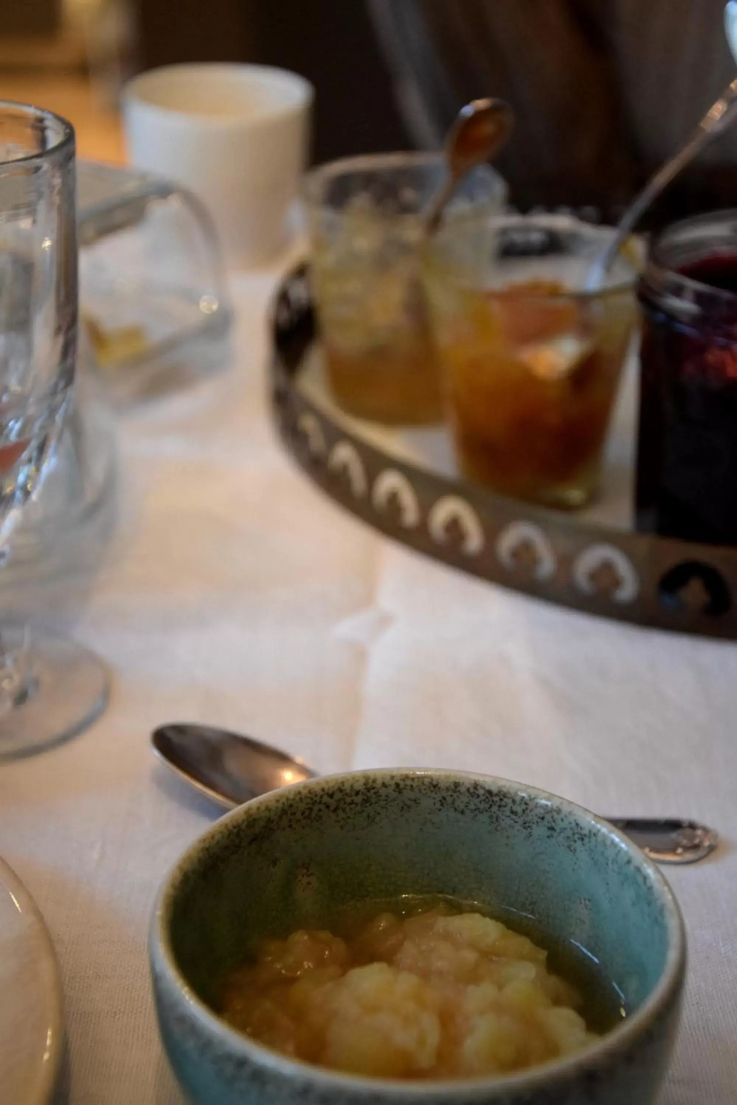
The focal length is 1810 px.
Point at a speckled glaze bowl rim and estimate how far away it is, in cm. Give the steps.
Location: (419, 1086)
Edges: (154, 936), (684, 971)
Apparent size = sqrt((684 - 154)^2 + (971 - 936)^2) = 531 px
Physical size ≈ 11.0 cm
Distance = focal length * physical size / apparent size = 1810 * 11.0 / 531 = 37.5 cm
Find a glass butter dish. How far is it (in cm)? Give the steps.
Location: (148, 281)
Edges: (124, 168), (166, 387)
Apparent size = sqrt((166 - 124)^2 + (387 - 168)^2) = 223 px
Physical size ≈ 9.6 cm
Distance = focal length * physical size / apparent size = 1810 * 9.6 / 223 = 77.9 cm
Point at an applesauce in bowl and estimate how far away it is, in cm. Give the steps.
Location: (418, 993)
Edges: (222, 990), (620, 1000)
Apparent size = sqrt((620 - 222)^2 + (1000 - 990)^2) = 398 px
Physical size ≈ 8.7 cm
Distance = focal length * physical size / apparent size = 1810 * 8.7 / 398 = 39.6 cm
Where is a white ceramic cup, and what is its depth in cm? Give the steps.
Location: (224, 145)
Edges: (163, 67), (286, 240)
Apparent size = sqrt((286 - 163)^2 + (240 - 67)^2) = 212 px
Physical size ≈ 10.1 cm
Distance = focal length * physical size / apparent size = 1810 * 10.1 / 212 = 86.2 cm
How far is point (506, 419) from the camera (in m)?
0.628
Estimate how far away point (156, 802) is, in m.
0.499
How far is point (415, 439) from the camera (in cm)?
70.8
